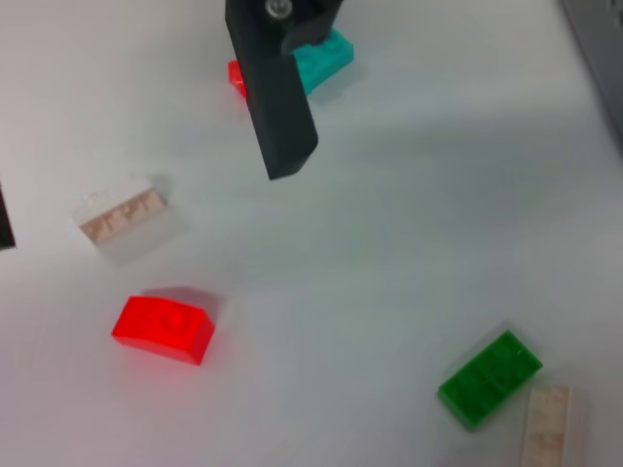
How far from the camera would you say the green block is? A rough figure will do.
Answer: 196 mm
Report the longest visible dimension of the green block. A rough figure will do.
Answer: 33 mm
